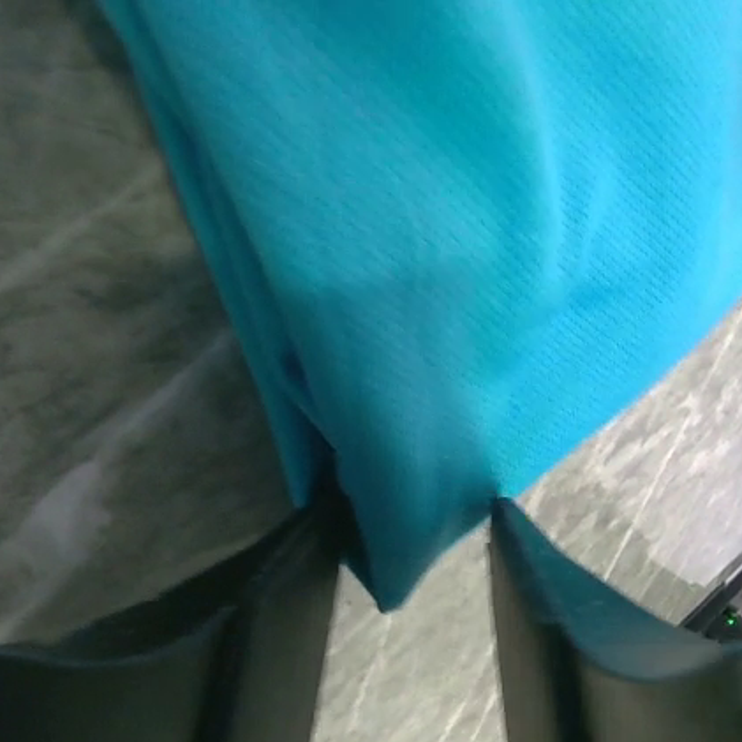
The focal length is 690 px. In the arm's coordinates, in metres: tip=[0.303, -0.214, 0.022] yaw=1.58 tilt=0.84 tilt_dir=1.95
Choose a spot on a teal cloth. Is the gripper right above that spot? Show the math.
Teal cloth: at (473, 215)
Going straight down, the gripper lands at: (410, 509)
Error right in the picture ~ 0.003 m
Error up in the picture ~ 0.066 m
Picture right, in the arm's axes = (cos(yaw), sin(yaw)) = (cos(1.58), sin(1.58)) = (-0.009, 1.000)
Picture up, in the arm's axes = (-sin(yaw), cos(yaw)) = (-1.000, -0.009)
Move = error right * picture right + error up * picture up = 0.003 * (-0.009, 1.000) + 0.066 * (-1.000, -0.009) = (-0.066, 0.002) m
Target = tip + move = (0.303, -0.214) + (-0.066, 0.002) = (0.237, -0.212) m
Length of the move = sqrt((-0.066)**2 + 0.002**2) = 0.066 m
Lined up (within 0.02 m)? 0.066 >= 0.02, so no
